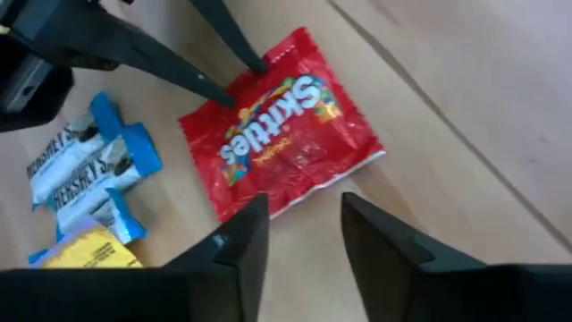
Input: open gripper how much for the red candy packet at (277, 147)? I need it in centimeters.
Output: 8.3
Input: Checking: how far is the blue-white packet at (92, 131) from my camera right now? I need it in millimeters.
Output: 177
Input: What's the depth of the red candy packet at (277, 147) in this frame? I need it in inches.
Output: 5.3
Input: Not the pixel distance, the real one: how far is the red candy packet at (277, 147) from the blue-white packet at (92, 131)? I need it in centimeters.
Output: 12.3
